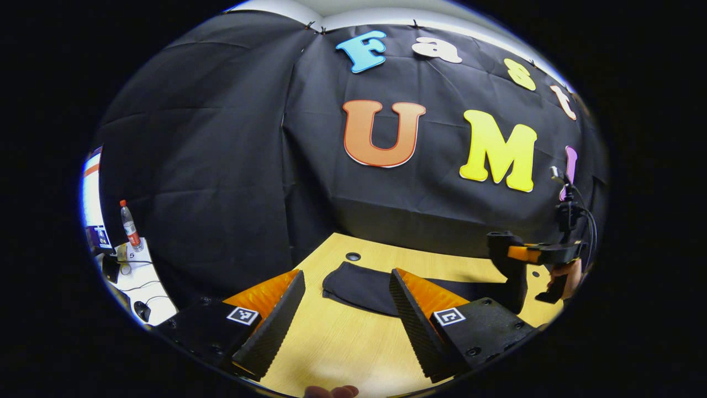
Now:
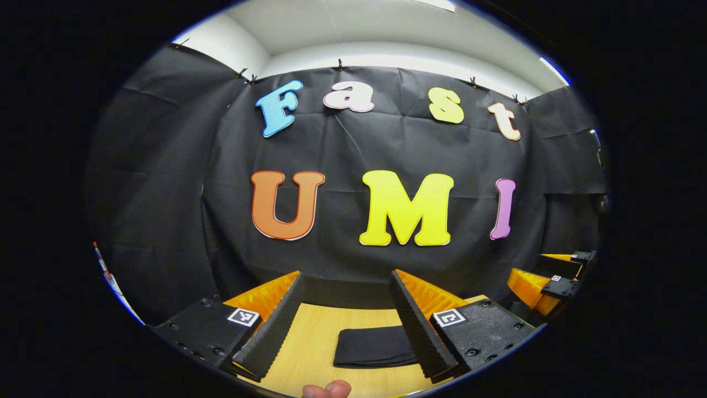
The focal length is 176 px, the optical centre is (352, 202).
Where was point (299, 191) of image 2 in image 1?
[399, 119]
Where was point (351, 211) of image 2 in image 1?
[452, 143]
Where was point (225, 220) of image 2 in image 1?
[310, 149]
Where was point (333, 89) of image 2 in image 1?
[418, 41]
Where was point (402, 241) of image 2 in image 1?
[496, 179]
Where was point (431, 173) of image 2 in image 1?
[519, 123]
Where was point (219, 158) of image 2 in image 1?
[301, 90]
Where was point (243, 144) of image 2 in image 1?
[329, 79]
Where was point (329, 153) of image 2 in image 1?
[427, 90]
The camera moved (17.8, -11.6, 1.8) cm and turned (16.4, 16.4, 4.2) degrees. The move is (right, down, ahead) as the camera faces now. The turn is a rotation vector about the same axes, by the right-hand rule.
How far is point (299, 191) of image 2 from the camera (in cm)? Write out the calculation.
Match in image 1: (399, 119)
Lens distortion: too large to triangulate
Estimated depth ~ 63.8 cm
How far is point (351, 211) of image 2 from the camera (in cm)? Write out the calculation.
Match in image 1: (452, 143)
Lens distortion: too large to triangulate
Estimated depth ~ 61.7 cm
